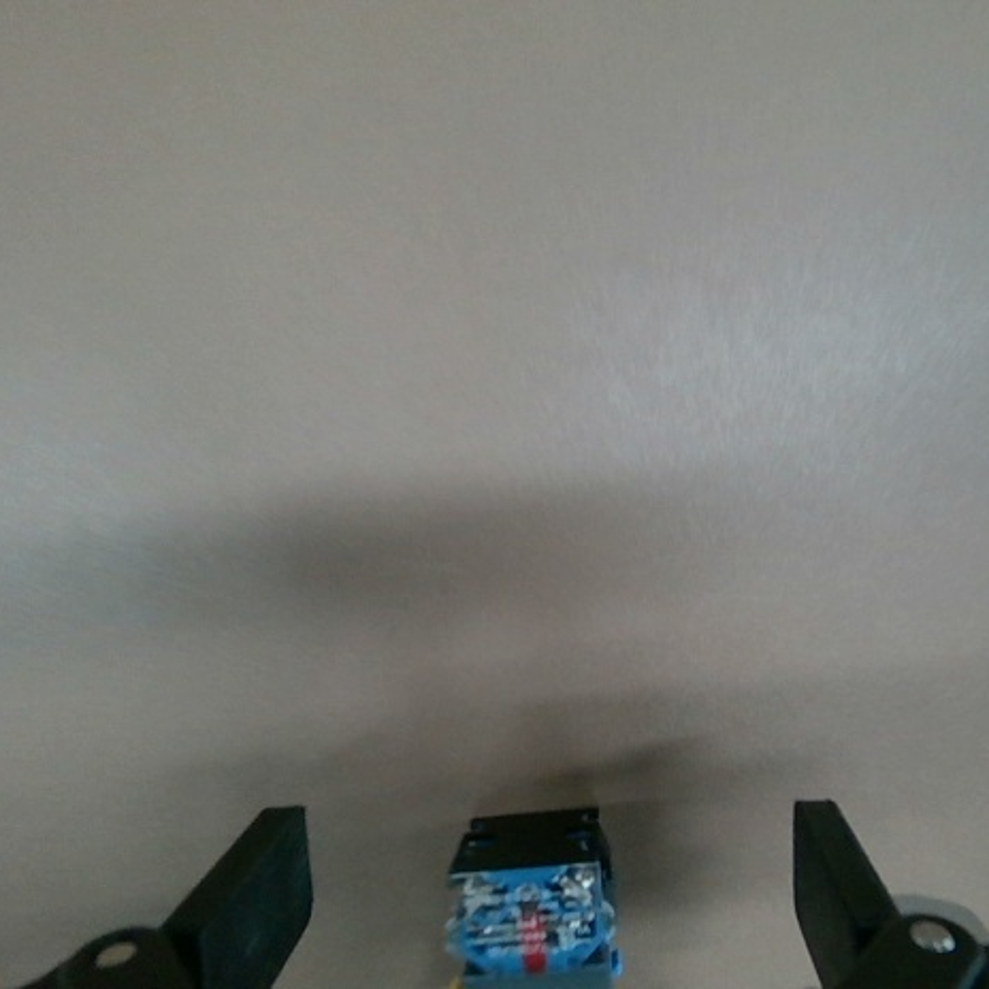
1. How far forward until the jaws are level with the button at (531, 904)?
Roughly 0.3 in.
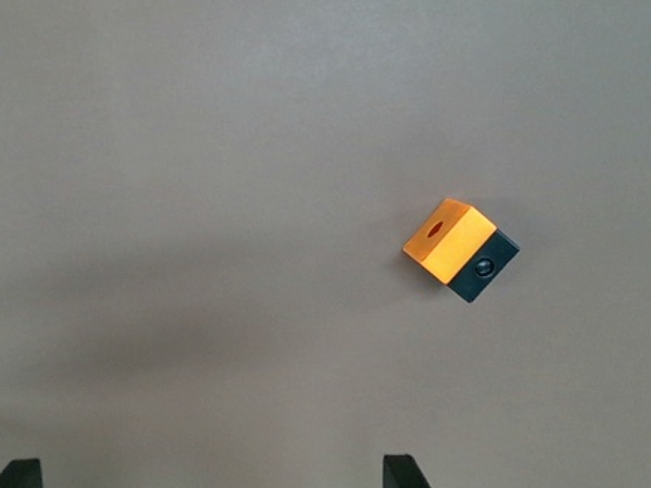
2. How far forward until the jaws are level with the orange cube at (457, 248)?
Roughly 14.9 in.
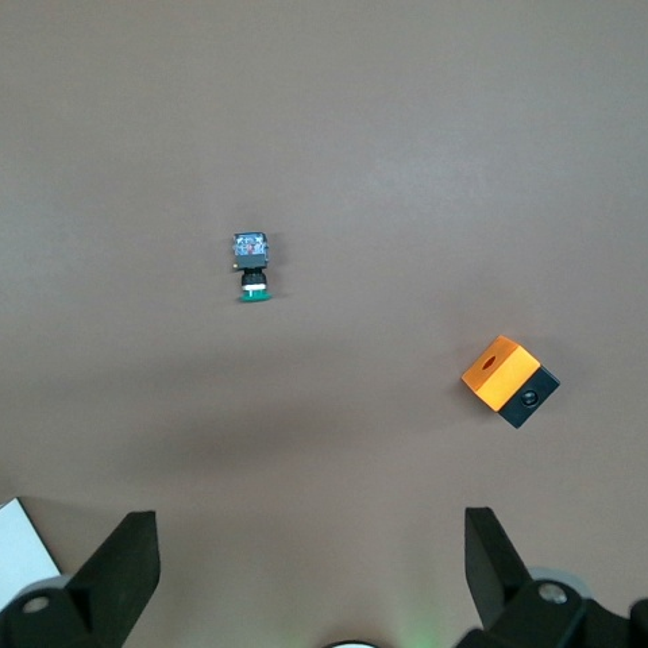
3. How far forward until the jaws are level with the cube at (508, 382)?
Roughly 15.7 in.
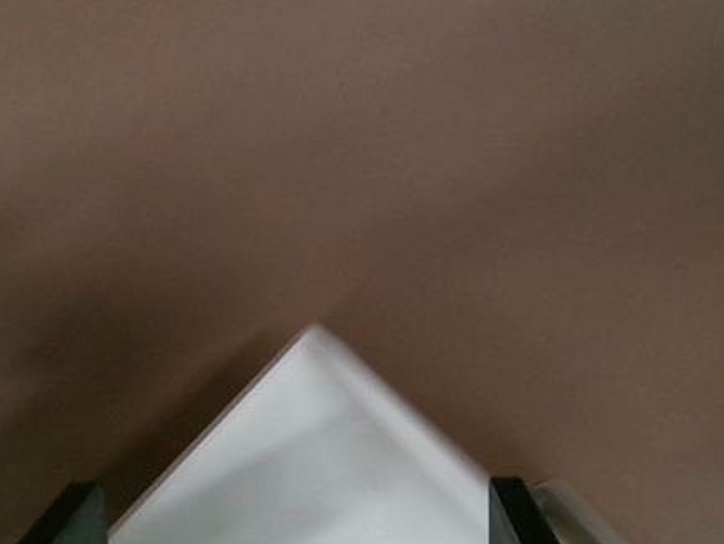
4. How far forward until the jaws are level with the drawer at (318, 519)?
Roughly 5.6 in.
